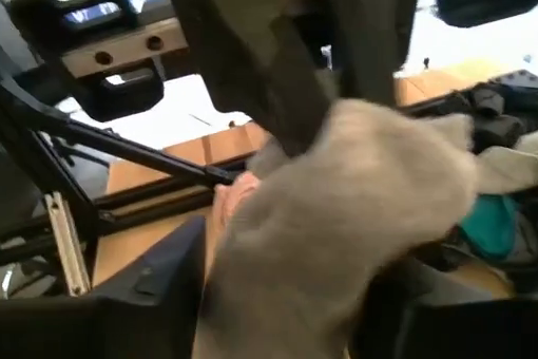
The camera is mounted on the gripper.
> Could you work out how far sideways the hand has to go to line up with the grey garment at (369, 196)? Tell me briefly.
Roughly 0.6 inches right.
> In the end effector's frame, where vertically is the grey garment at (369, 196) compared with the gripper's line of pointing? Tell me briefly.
That's 1.1 inches up, gripper frame.
